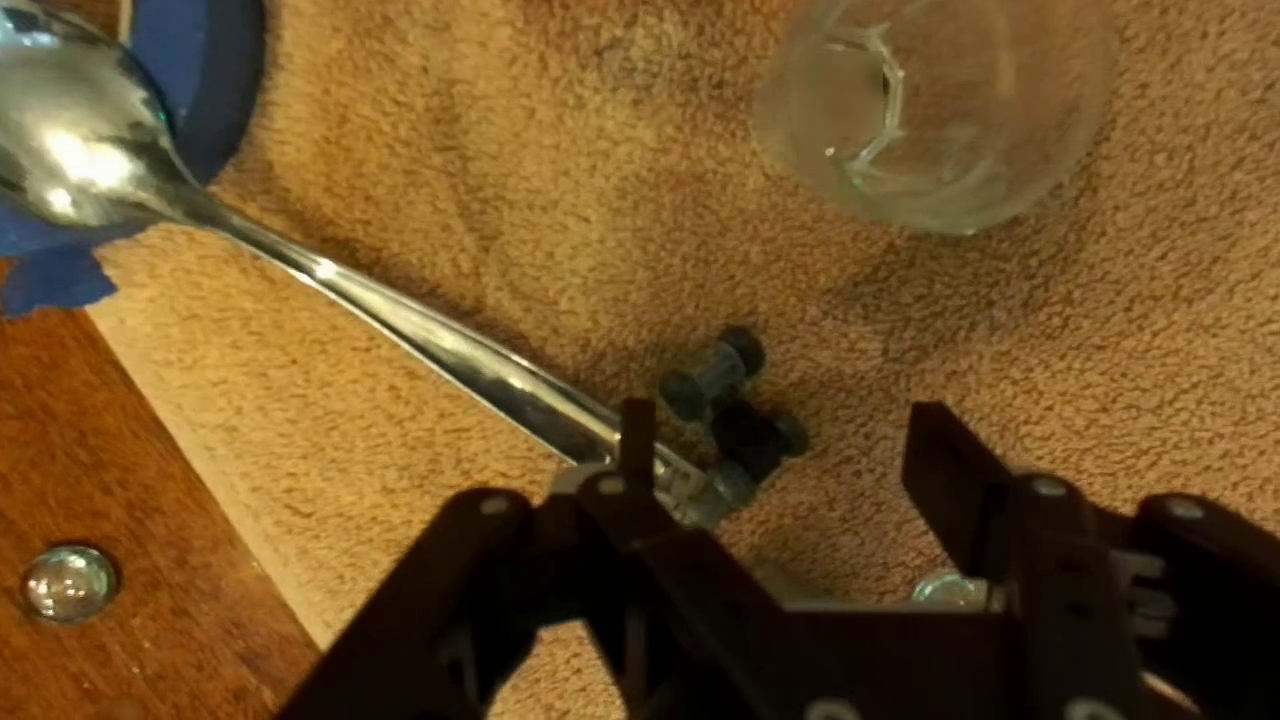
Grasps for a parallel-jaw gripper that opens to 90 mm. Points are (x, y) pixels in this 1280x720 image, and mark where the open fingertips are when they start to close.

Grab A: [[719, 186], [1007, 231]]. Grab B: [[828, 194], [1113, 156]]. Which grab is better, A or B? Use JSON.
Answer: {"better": "A", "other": "finger_hits_object"}

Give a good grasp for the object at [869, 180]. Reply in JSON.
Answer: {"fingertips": [[857, 273], [883, 116]]}

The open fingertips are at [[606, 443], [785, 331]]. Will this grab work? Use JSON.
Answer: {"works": true}

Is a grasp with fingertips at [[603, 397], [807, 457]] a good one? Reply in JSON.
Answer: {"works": false, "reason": "slips"}

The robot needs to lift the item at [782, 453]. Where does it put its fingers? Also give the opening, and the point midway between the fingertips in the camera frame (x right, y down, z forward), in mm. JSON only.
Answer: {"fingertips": [[676, 324], [763, 512]], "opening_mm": 55, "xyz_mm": [19, 15, 185]}

